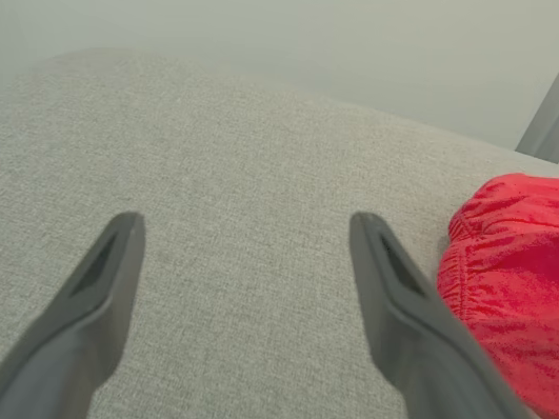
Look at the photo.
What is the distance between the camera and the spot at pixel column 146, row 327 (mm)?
238
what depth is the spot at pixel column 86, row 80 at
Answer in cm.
43.8
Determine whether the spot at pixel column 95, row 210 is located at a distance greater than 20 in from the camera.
no
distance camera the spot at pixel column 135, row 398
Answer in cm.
21.3
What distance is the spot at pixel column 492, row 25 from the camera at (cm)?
76.6
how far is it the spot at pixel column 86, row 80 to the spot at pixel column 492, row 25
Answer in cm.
59.8
